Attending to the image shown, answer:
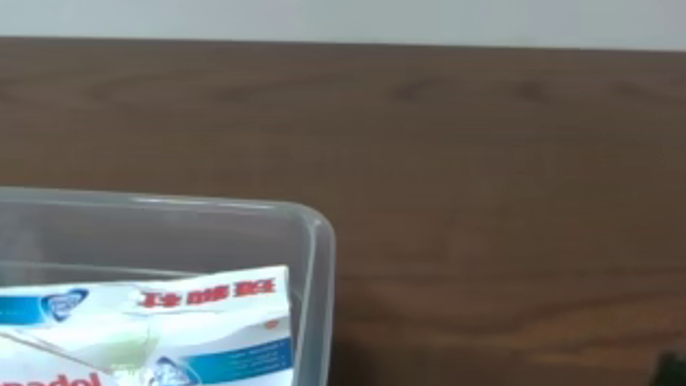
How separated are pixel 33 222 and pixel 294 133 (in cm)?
21.6

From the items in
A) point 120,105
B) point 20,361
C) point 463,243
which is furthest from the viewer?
point 120,105

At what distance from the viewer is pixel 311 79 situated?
0.547m

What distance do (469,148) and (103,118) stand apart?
0.845ft

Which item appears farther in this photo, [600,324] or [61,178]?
[61,178]

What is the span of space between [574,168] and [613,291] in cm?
11.2

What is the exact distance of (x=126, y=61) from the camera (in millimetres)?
570

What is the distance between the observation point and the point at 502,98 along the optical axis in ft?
1.729

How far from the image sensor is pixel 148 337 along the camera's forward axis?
23.0 centimetres

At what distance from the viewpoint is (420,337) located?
1.092 feet

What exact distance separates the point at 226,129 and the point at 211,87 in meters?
0.065

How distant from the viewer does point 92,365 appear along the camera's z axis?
0.231 meters

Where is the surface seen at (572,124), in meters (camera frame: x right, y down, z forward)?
(0.157, -0.048, 0.495)

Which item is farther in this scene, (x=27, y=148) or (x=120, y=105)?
(x=120, y=105)

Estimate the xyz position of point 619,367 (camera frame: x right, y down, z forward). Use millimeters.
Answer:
(120, 76, 320)

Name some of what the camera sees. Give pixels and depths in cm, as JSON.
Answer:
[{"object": "Panadol box", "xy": [118, 363], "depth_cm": 23.1}]

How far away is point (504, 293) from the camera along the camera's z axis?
357mm

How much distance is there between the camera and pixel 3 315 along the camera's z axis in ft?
0.761
